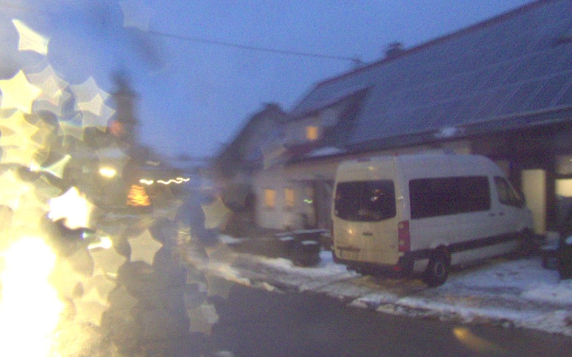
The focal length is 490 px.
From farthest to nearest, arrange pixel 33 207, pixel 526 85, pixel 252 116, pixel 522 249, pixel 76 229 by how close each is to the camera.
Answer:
pixel 252 116, pixel 33 207, pixel 76 229, pixel 526 85, pixel 522 249

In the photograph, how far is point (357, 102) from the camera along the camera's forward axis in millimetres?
23156

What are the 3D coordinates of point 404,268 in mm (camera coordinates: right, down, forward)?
(2220, 1664, 9384)

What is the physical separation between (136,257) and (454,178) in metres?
12.2

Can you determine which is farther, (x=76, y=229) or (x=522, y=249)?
(x=76, y=229)

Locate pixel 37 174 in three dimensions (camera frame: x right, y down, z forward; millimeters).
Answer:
(-21518, -389, 40463)

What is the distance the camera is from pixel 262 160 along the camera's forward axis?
25.8 m

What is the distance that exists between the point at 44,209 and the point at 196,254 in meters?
29.0

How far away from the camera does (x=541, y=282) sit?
9.53 metres

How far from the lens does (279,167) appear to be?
25542 millimetres

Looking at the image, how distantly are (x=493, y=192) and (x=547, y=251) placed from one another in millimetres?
1731

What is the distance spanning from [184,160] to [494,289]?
22.5 metres

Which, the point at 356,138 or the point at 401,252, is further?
the point at 356,138

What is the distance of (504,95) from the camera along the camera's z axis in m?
14.4

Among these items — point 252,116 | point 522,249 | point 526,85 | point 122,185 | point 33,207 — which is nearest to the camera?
point 522,249

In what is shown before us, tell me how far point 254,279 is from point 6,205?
12559mm

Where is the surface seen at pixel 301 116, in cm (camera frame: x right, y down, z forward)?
(69, -289, 2369)

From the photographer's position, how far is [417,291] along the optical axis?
31.5 ft

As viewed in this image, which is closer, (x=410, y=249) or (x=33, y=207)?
(x=410, y=249)

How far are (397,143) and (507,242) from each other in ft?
20.1

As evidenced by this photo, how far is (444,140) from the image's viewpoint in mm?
15449

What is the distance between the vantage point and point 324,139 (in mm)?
22087

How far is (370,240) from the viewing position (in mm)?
9820
